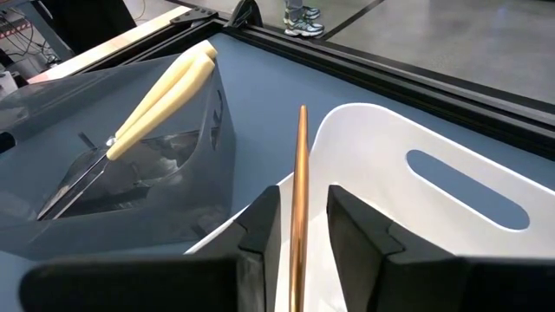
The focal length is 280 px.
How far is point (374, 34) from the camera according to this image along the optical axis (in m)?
1.936

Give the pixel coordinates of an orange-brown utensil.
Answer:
(301, 174)

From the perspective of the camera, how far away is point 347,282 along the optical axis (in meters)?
0.083

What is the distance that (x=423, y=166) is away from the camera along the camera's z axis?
0.710 ft

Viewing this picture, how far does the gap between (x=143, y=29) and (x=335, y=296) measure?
524 millimetres

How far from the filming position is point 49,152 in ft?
0.898

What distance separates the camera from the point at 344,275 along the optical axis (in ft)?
0.283

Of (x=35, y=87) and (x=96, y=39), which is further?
(x=96, y=39)

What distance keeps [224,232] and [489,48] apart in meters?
2.063

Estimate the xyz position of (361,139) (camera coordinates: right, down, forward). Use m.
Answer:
(0.050, -0.009, 0.169)

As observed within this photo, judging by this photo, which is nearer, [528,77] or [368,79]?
[368,79]

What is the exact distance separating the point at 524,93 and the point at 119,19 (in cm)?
264.2

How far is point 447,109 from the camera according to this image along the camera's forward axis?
239mm

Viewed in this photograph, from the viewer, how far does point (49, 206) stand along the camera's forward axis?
241 mm

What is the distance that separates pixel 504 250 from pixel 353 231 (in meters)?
0.101

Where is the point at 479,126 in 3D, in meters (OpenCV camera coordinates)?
(0.163, -0.022, 0.226)

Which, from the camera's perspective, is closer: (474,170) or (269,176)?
(474,170)

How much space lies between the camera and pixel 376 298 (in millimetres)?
65
